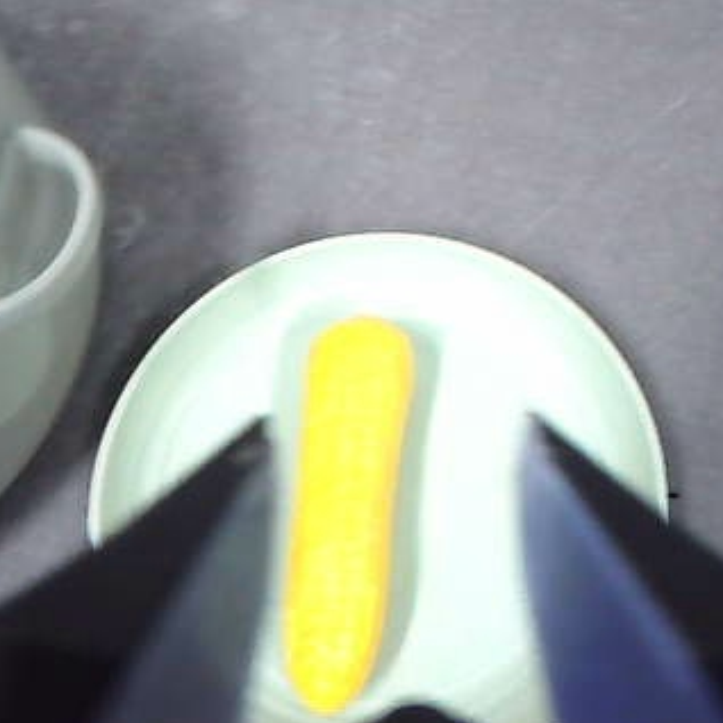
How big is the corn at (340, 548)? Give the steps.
Real size ≈ 13.1 cm
Opposite edges: (322, 713), (366, 319)
Size in the image = sqrt((366 - 322)^2 + (713 - 319)^2) = 396 px
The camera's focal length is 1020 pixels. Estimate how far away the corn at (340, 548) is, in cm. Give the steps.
Distance = focal length * real size / size in the image = 1020 * 13.1 / 396 = 33.7 cm
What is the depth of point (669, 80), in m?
0.475
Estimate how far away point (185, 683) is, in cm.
9.0
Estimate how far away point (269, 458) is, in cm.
11.9
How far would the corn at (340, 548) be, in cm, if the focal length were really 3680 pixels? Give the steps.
Distance = focal length * real size / size in the image = 3680 * 13.1 / 396 = 121.7 cm
